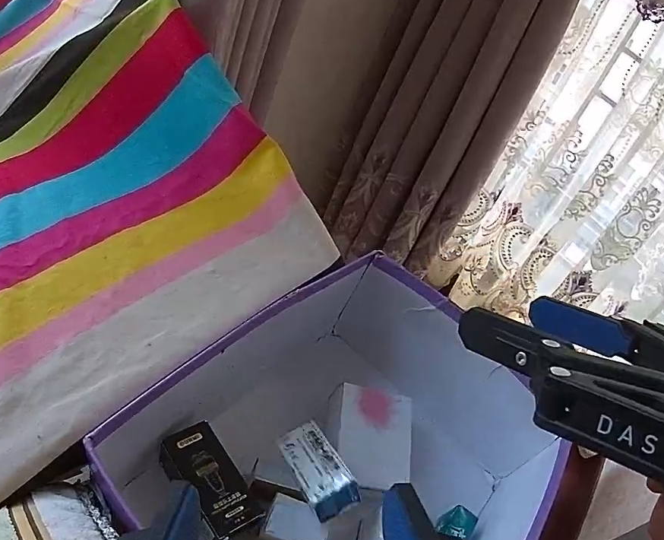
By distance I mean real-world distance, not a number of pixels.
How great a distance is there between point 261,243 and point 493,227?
33.70 inches

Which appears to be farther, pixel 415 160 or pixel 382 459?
pixel 415 160

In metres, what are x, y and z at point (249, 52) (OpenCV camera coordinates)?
(-0.111, -0.326, 0.634)

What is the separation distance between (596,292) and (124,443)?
100.6 cm

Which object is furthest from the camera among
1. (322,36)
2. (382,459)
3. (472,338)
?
(322,36)

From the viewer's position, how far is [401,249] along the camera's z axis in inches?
42.76

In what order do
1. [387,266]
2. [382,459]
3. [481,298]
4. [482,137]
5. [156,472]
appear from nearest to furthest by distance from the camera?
[156,472] → [382,459] → [387,266] → [482,137] → [481,298]

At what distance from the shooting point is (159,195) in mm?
391

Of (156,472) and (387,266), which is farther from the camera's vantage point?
(387,266)

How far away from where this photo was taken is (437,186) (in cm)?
98.7

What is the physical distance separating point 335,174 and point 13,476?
3.482 ft

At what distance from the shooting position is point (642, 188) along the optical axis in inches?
31.89

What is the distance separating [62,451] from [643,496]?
1113mm

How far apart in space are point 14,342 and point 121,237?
124mm

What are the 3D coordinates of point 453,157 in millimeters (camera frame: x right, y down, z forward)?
(252, -240, 940)

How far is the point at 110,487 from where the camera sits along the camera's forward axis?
0.635ft

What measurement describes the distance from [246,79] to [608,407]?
67.8 centimetres

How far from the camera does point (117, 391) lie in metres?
0.24

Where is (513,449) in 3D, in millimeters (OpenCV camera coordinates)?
(177, 161, 399)

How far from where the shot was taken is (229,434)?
351mm

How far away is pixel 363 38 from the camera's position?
2.918ft

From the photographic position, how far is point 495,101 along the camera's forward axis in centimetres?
85.5
